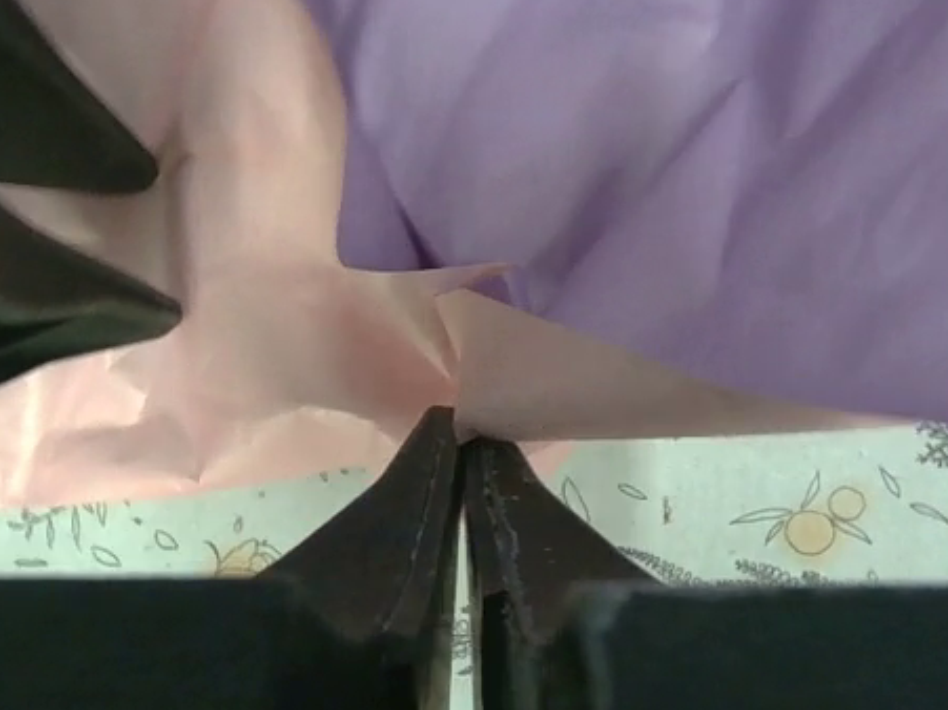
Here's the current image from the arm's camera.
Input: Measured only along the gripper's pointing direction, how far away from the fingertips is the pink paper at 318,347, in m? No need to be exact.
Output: Approximately 0.05 metres.
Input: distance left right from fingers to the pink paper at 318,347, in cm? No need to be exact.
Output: For the pink paper at 318,347: 3 centimetres left.
